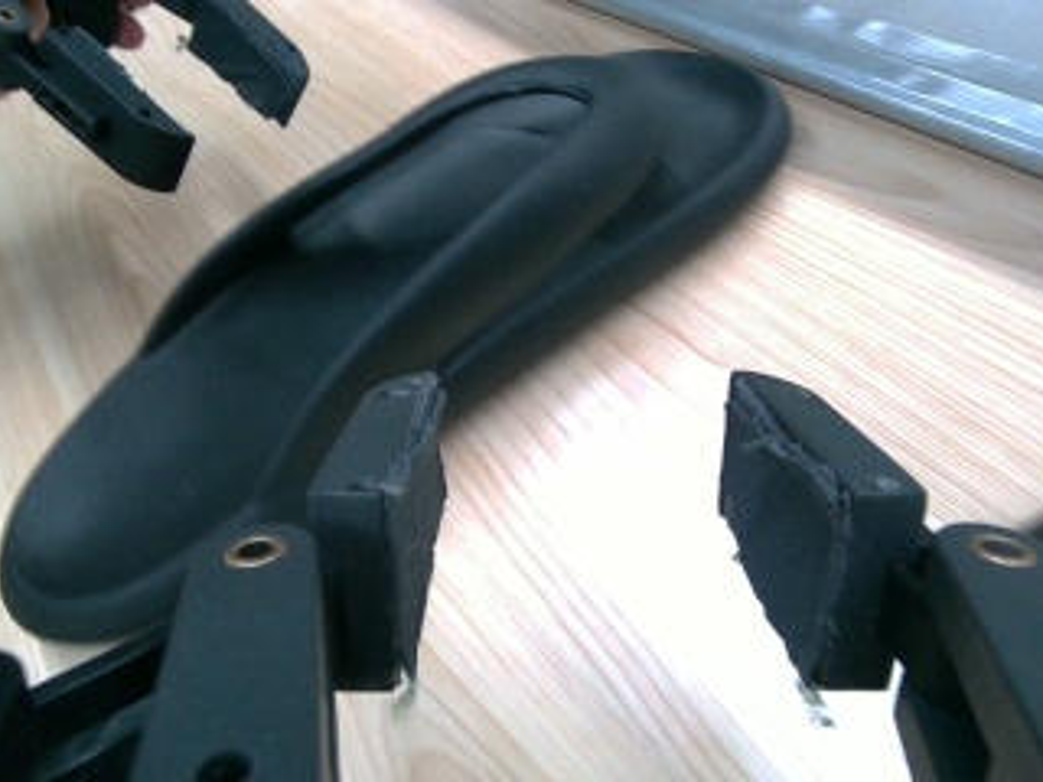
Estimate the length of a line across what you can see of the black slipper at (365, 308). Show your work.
Physical size ≈ 27.8 cm
Opposite edges: (1, 561), (721, 62)
Size in the image = √((721 − 1)² + (561 − 62)²) = 876 px
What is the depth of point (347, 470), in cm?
7.5
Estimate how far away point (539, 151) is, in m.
0.192
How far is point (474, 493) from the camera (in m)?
0.201
